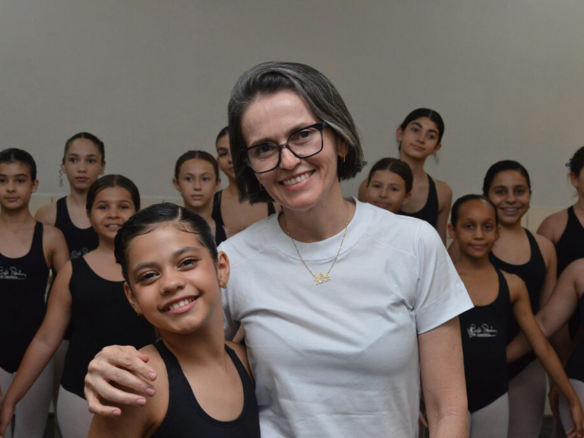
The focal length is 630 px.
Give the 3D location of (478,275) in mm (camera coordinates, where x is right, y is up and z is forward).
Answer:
(831, -251, 2831)

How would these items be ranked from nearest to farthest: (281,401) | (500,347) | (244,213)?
1. (281,401)
2. (500,347)
3. (244,213)

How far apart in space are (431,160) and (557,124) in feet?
3.62

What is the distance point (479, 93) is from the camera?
4.84m

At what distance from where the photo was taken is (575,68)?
16.4 feet

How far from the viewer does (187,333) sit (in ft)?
4.13

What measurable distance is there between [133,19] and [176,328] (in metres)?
3.59

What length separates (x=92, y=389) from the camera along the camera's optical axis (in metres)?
1.04

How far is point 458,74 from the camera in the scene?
4.80m

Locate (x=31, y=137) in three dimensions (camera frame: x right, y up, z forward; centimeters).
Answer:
(-171, 53, 415)

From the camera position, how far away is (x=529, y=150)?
4.95 metres

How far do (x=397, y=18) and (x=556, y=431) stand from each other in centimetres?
304

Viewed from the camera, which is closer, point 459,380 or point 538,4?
point 459,380

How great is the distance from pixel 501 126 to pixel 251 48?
200cm

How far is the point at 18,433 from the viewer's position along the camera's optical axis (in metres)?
2.73

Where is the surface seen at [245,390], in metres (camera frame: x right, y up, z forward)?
(-0.10, -0.36, 1.31)

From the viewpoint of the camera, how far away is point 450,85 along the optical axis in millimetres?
4783

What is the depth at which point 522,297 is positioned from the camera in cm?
276

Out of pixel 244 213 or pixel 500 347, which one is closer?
pixel 500 347

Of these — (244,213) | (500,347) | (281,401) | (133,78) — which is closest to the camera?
(281,401)

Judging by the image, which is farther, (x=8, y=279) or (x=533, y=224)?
(x=533, y=224)

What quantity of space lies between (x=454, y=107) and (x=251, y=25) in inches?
64.3

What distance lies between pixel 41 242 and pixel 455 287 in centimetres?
227
